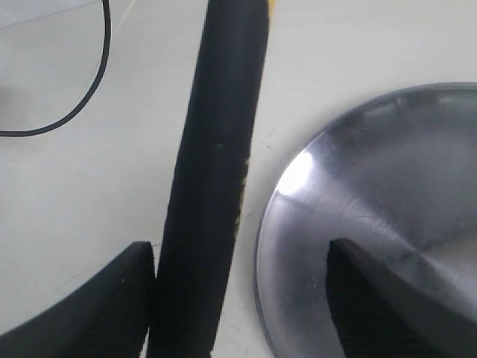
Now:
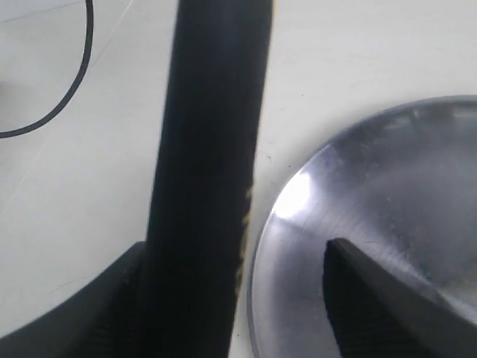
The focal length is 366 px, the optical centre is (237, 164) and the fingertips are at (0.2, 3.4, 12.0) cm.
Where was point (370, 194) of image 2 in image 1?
[361, 174]
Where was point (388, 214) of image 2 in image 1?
[378, 191]
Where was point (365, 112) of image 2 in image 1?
[355, 101]
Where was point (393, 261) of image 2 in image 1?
[382, 231]
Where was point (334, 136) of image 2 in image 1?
[328, 124]
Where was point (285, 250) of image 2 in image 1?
[286, 225]
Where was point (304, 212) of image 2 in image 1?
[305, 189]
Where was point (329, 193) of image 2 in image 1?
[324, 175]
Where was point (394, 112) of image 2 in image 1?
[383, 100]
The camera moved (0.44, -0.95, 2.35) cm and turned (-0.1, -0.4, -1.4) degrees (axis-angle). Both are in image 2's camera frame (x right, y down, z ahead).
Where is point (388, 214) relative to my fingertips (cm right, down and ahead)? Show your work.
Same point in image 1: (378, 191)
Lens distortion: small
Corrected for the turn = (378, 191) rotated by (0.1, 0.4, 1.4) degrees = (380, 194)
Shift in y = 194 − 214 = -20 px
Pixels from centre = 194 − 164 = 30 px
Depth = (focal length × move down − pixels from centre × move ahead) / shift = (366 × (-0.95) − 30 × 2.35) / (-20) = (-347.7 − 70.5) / (-20) = -418.2 / (-20) = 20.9 cm
Right of the camera = (x − centre x) × depth / focal length = (388 − 237) × 20.9 / 366 = 8.6 cm
Down from the camera = (y − centre y) × depth / focal length = (214 − 164) × 20.9 / 366 = 2.9 cm
From the fingertips = (right, down, depth) − fingertips = (8.6, 2.9, 20.9) − (0.2, 3.4, 12.0) = (8.4, -0.5, 8.9) cm
Would closing now pinch that exact spot? no
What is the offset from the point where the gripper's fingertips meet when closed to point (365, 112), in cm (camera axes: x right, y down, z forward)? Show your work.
Same point in image 1: (355, 101)
Lens distortion: small
Corrected for the turn = (355, 101) rotated by (0.1, 0.4, 1.4) degrees = (359, 103)
Shift in y = 103 − 112 = -9 px, too small to triangulate
Depth ≈ 25.3 cm
Right of the camera = (x − centre x) × depth / focal length = (365 − 237) × 25.3 / 366 = 8.8 cm
Down from the camera = (y − centre y) × depth / focal length = (112 − 164) × 25.3 / 366 = -3.6 cm
From the fingertips = (right, down, depth) − fingertips = (8.8, -3.6, 25.3) − (0.2, 3.4, 12.0) = (8.6, -7.0, 13.3) cm
Would closing now pinch that exact spot? no
